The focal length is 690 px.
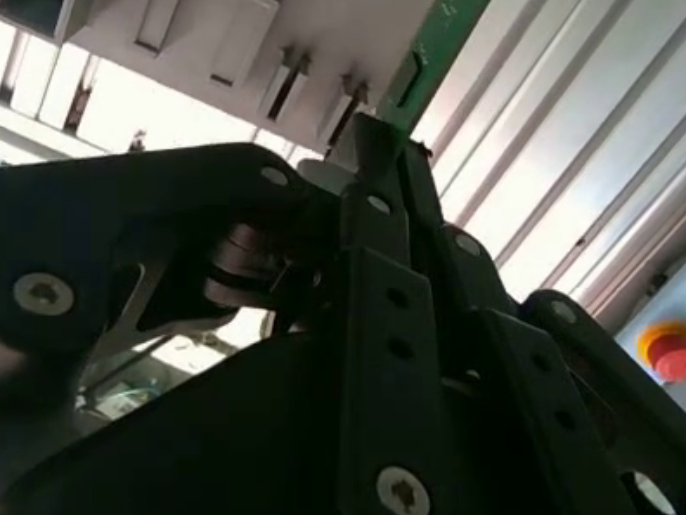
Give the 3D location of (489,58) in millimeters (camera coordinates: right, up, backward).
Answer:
(81, 110, -372)

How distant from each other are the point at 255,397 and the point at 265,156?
0.052 m

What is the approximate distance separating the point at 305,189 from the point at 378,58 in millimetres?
267

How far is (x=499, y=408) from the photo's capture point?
0.093m

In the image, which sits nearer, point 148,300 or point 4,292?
point 4,292

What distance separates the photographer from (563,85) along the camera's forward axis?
0.381m

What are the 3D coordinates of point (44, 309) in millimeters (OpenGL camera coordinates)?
(-32, -5, -73)

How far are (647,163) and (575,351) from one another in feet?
1.095

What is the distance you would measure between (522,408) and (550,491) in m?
0.013

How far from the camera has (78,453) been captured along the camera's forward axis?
2.56 inches

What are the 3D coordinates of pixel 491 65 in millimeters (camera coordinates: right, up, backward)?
(82, 107, -375)

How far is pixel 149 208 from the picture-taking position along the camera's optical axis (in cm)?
9.4

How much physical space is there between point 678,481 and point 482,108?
0.313m

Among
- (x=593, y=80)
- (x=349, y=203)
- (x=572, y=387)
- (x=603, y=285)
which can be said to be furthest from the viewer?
(x=603, y=285)

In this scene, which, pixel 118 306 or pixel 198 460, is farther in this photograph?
pixel 118 306

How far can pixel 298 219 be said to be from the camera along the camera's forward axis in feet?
0.376

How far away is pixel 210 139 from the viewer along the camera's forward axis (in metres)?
0.404

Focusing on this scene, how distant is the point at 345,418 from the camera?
2.86 inches

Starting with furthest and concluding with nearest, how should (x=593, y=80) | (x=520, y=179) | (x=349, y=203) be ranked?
(x=520, y=179)
(x=593, y=80)
(x=349, y=203)

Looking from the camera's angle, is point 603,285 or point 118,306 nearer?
point 118,306

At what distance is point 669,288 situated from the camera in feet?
1.391

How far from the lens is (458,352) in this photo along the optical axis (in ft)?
0.357
